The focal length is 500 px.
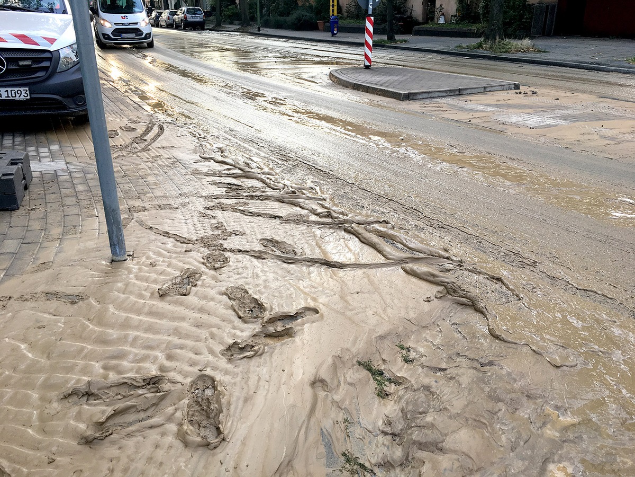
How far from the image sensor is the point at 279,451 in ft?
6.91

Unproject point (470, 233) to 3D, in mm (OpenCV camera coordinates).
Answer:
(1237, -41, 4020)

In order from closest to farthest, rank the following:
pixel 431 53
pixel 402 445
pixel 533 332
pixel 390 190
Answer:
pixel 402 445 → pixel 533 332 → pixel 390 190 → pixel 431 53

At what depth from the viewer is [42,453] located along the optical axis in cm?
206

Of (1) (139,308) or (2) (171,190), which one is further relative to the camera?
(2) (171,190)

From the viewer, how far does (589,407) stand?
2.29 meters

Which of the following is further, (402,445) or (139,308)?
(139,308)

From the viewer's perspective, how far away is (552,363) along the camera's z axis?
8.39ft

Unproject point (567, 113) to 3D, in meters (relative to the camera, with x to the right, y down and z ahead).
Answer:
(4.20, -2.10, 8.36)

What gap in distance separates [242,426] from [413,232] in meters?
2.32

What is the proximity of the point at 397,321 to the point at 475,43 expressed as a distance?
21776 mm

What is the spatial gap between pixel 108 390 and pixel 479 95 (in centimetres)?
969

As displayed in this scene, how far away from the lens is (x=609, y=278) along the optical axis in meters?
3.31

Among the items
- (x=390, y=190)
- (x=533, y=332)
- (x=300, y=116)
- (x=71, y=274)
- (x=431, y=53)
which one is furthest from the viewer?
(x=431, y=53)

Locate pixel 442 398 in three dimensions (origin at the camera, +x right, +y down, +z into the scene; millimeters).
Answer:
(598, 765, 2379)

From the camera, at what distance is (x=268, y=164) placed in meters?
5.80

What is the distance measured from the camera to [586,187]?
494 cm

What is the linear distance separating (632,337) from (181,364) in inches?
96.0

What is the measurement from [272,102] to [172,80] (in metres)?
4.07

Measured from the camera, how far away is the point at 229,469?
2014 mm

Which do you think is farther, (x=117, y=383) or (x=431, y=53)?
(x=431, y=53)

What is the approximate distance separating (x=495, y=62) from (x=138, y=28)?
1426cm

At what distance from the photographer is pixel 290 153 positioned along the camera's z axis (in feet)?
20.5
